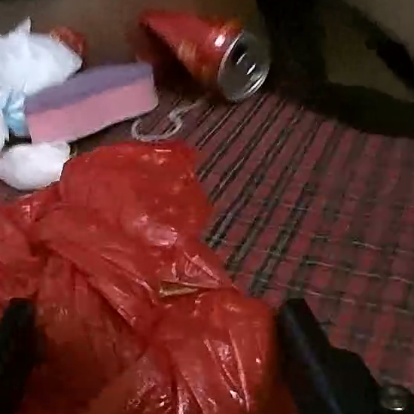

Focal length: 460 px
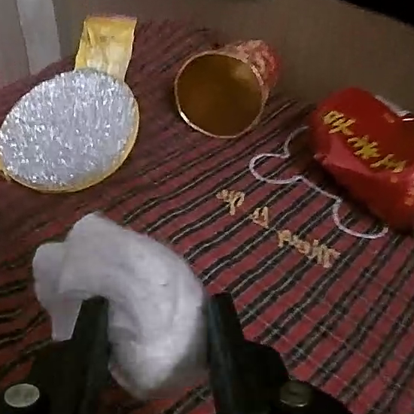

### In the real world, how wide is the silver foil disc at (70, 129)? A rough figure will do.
10 cm

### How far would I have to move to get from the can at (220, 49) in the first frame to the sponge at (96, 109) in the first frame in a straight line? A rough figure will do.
9 cm

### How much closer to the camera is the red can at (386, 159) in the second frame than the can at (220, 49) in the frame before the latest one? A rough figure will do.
5 cm

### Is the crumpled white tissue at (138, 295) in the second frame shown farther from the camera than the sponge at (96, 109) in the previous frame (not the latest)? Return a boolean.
False

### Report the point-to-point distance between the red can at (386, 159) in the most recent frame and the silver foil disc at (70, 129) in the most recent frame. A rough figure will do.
21 cm

